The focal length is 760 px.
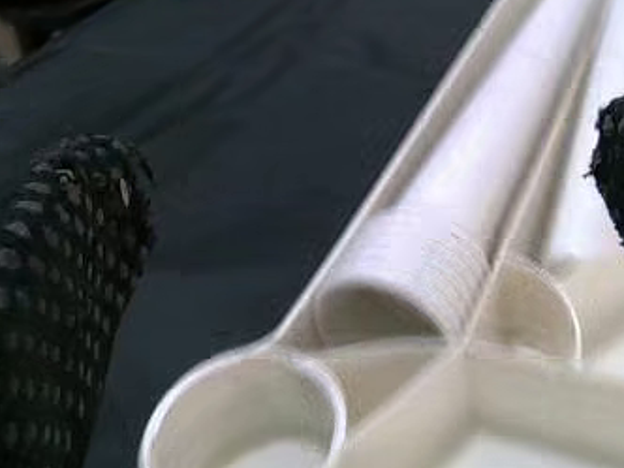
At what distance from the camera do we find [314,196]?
293 mm

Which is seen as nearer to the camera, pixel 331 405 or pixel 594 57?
pixel 331 405

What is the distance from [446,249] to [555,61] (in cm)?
12.4

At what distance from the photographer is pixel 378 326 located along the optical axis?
202mm

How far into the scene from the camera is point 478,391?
18.2 cm

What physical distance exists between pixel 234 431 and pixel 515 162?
126mm

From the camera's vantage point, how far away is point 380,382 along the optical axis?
7.20 inches

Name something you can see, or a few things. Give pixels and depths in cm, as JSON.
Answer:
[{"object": "empty round socket", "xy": [245, 435], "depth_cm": 18.3}]

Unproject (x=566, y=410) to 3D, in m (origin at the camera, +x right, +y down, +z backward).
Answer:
(0.057, 0.039, -0.177)

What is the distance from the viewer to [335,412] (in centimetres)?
17.7

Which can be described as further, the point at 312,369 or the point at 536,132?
the point at 536,132

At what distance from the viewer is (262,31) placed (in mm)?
422

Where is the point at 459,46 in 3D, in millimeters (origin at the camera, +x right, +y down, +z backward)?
(72, -91, -362)

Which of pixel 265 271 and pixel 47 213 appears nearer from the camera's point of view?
pixel 47 213

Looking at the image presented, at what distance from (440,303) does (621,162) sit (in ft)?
0.331

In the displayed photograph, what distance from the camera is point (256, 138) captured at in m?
0.335

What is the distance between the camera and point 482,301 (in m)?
0.200

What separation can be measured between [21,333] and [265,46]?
1.170 ft
